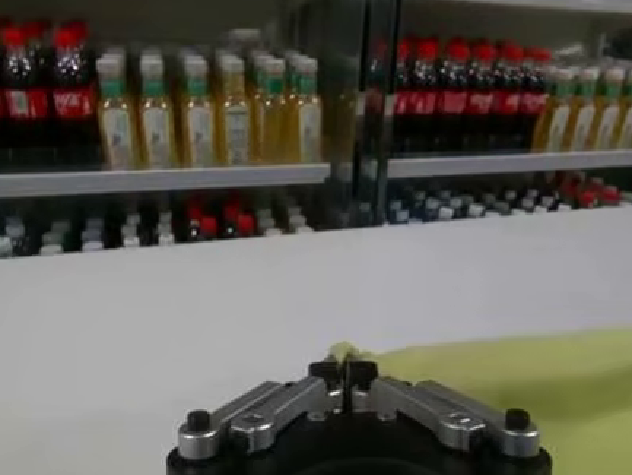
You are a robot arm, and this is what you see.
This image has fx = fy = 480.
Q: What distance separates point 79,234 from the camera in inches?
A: 40.7 inches.
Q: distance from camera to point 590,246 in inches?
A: 19.2 inches.
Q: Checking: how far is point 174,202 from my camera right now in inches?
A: 43.5 inches.
